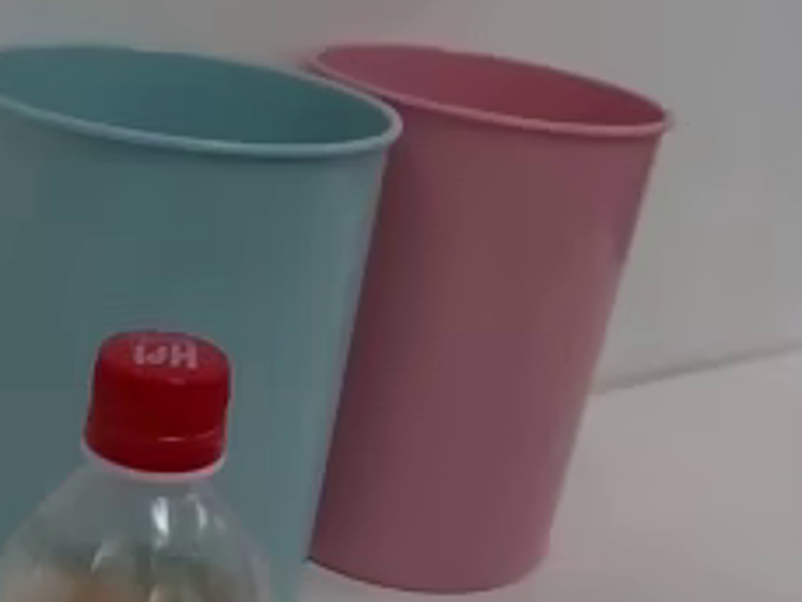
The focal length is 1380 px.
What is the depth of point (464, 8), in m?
0.692
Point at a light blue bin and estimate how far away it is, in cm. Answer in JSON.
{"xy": [159, 229], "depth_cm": 44.9}
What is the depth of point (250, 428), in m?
0.495
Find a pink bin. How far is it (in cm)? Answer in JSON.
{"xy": [471, 309], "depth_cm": 57.8}
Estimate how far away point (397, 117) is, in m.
0.513
